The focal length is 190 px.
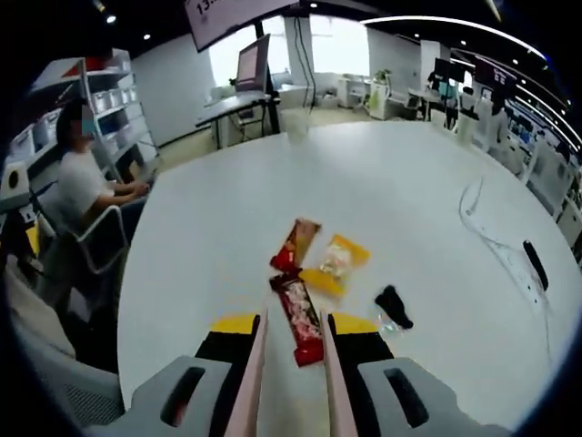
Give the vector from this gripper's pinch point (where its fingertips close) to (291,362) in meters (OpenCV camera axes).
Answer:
(-0.014, 0.069, 0.015)

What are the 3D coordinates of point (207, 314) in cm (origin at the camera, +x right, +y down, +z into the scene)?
(-9.5, 9.7, 18.0)

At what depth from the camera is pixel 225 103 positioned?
24.50 inches

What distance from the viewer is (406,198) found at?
281 millimetres

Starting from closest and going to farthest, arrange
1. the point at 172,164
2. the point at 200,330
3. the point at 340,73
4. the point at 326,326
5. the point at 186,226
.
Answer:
the point at 326,326, the point at 200,330, the point at 186,226, the point at 172,164, the point at 340,73

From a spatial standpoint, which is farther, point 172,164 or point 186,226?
point 172,164

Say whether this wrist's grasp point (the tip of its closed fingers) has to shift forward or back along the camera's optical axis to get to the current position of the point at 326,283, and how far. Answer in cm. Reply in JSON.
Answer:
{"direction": "forward", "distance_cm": 5.9}

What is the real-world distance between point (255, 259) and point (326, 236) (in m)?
0.09

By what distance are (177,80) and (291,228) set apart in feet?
15.07

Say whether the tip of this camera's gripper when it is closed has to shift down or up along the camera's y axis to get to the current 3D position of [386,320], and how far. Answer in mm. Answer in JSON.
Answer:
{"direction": "down", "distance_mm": 39}

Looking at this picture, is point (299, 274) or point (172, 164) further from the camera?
point (172, 164)

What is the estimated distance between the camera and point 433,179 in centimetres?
31.7

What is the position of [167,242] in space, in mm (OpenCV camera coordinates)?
(-203, 27, 261)

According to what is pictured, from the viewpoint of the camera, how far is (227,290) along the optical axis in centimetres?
20.0

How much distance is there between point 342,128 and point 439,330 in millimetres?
572

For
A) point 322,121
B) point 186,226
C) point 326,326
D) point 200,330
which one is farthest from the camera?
point 322,121

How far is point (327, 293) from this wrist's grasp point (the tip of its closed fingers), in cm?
6.7

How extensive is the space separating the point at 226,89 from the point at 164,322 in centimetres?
263.8

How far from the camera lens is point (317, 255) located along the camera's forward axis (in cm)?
22.3

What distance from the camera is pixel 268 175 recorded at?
363mm

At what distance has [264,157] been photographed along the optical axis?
42.3 cm

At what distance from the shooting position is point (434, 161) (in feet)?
1.23

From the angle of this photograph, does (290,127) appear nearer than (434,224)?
No

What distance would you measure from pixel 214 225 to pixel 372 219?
9.19 inches

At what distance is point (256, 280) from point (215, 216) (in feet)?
0.47

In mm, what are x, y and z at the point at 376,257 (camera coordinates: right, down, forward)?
(97, 37, 213)

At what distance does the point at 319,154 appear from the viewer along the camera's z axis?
40.8 centimetres
